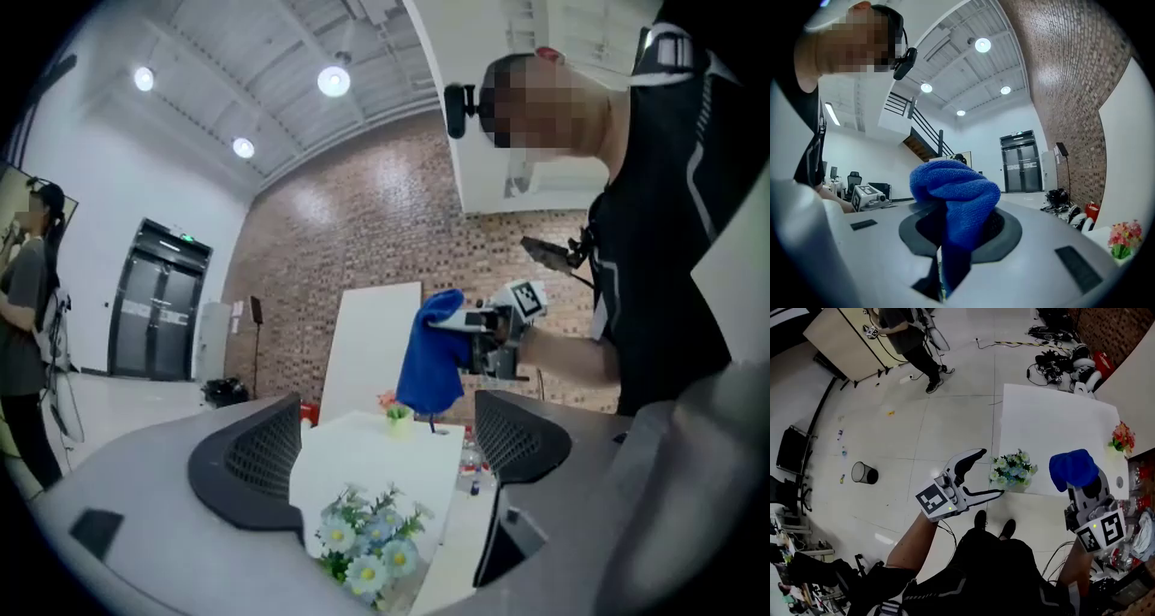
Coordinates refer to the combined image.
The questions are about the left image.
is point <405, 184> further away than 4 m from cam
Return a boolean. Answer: false
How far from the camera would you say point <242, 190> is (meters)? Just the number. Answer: 3.9
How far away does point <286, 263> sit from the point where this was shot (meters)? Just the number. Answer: 2.7
